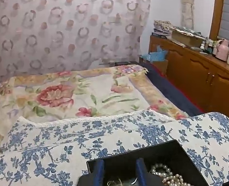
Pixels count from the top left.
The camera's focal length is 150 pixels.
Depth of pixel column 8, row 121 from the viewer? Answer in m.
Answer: Somewhere near 0.655 m.
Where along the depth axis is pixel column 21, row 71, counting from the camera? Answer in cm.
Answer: About 168.0 cm from the camera.
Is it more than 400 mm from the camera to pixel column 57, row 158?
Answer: nope
